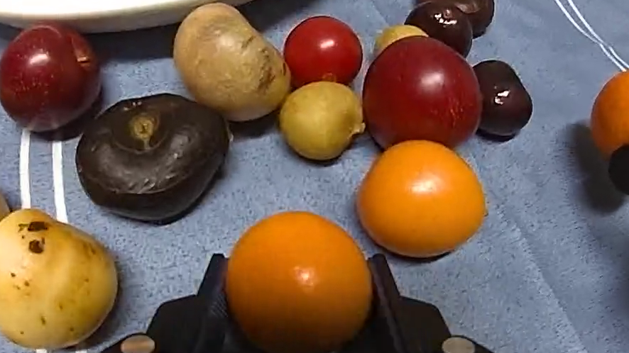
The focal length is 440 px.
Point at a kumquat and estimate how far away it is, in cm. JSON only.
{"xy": [298, 284], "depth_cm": 9.3}
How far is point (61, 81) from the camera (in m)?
0.13
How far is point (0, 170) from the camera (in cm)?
13.3
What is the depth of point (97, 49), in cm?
16.8
